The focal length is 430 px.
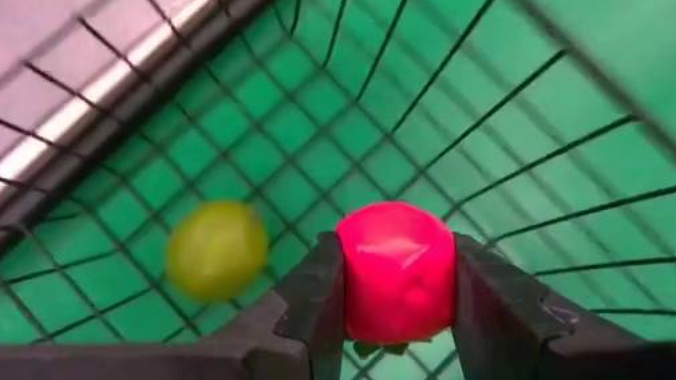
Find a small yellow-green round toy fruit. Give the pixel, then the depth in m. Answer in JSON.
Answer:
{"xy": [216, 249], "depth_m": 0.203}

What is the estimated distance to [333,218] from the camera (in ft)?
0.795

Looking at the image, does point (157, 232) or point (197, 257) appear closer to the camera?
point (197, 257)

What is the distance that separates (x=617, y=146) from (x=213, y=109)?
0.235 m

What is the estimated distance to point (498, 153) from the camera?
0.804 feet

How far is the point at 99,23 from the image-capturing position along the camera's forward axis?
254 millimetres

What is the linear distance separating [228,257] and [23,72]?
0.557 ft

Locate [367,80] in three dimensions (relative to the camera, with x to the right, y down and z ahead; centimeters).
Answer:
(1.7, -6.1, 24.1)

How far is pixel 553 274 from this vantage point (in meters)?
0.237

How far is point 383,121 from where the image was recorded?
0.811 ft

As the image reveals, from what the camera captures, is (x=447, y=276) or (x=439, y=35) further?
(x=439, y=35)

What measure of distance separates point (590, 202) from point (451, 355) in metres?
0.117

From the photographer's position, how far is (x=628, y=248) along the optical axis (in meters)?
0.238

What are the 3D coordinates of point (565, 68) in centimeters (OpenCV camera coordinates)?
(13.6, -7.2, 24.9)

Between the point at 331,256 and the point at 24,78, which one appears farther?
the point at 24,78

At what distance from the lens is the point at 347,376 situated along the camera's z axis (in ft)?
0.768

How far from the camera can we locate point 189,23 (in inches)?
9.13

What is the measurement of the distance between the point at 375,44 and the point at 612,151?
0.152 metres
